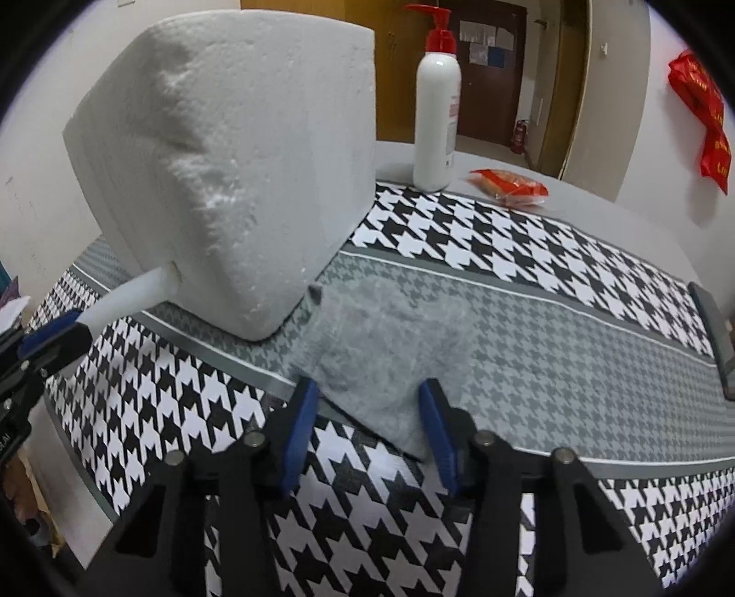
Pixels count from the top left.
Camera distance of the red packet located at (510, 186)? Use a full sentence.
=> The red packet located at (510, 186) is at a depth of 237mm.
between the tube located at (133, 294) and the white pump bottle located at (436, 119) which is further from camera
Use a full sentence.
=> Checking the tube located at (133, 294) against the white pump bottle located at (436, 119), the farther from the camera turns out to be the white pump bottle.
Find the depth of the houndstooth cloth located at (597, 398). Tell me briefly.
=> The depth of the houndstooth cloth located at (597, 398) is 118mm.
